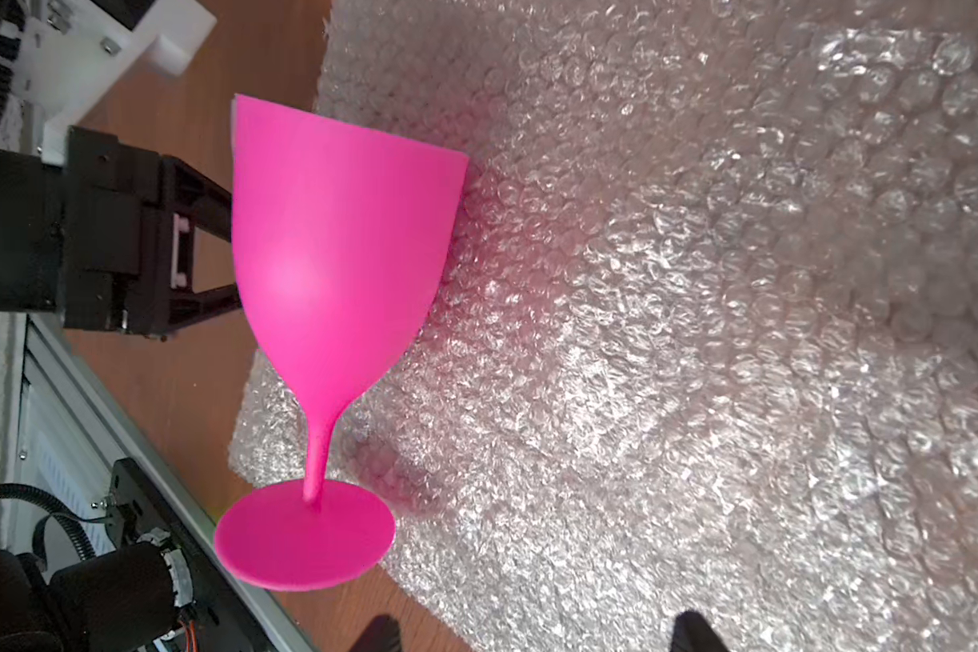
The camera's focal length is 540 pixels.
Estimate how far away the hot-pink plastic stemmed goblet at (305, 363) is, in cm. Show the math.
Real size ≈ 16.3 cm
Opposite edges: (261, 586), (352, 126)
Size in pixels = √((352 - 261)² + (586 - 126)²) = 469 px
Depth = focal length · real size / size in pixels = 540 · 16.3 / 469 = 18.8 cm
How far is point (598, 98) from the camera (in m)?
0.19
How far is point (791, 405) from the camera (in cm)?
16.6
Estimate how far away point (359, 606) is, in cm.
28.7
